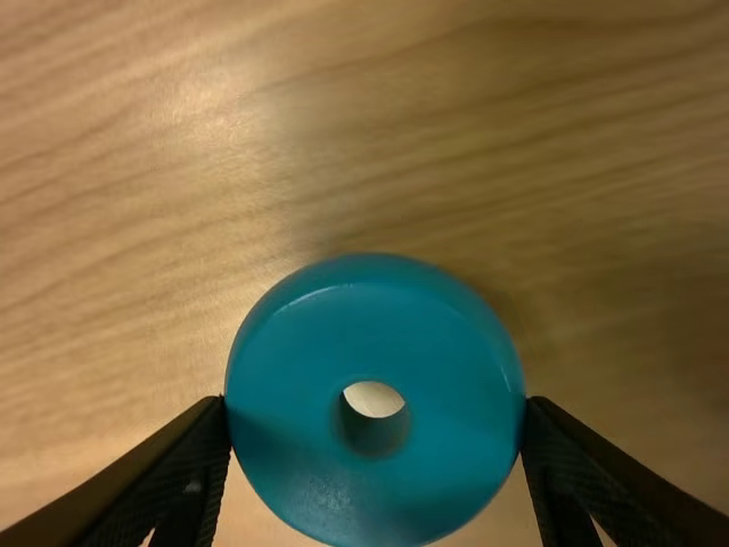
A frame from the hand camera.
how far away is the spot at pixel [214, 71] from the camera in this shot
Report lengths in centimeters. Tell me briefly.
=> The depth of the spot at pixel [214, 71] is 12.3 cm.
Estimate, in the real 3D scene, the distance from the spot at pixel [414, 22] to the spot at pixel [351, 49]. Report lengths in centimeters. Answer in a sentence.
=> Measured point to point, the spot at pixel [414, 22] and the spot at pixel [351, 49] are 1.8 cm apart.
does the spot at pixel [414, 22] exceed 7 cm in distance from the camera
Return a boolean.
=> True
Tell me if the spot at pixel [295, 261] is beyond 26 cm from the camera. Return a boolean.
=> False
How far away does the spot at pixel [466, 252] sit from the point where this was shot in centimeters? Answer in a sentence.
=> The photo places the spot at pixel [466, 252] at a depth of 12.6 cm.
